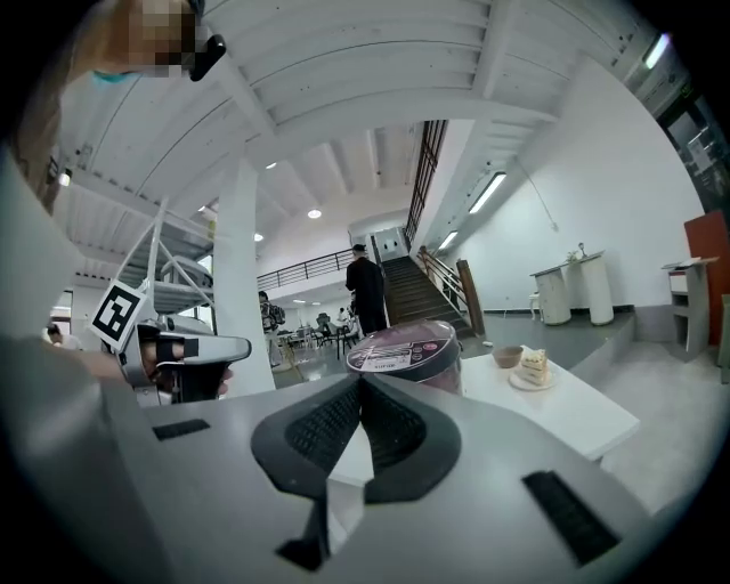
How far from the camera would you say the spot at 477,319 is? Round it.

2.5 m.

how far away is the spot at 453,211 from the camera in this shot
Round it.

3.4 m.

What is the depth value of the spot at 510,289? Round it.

3.0 m.

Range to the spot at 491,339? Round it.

2.1 m.

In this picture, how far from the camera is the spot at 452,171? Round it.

2.0 m.

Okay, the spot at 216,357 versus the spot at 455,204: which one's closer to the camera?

The spot at 216,357.

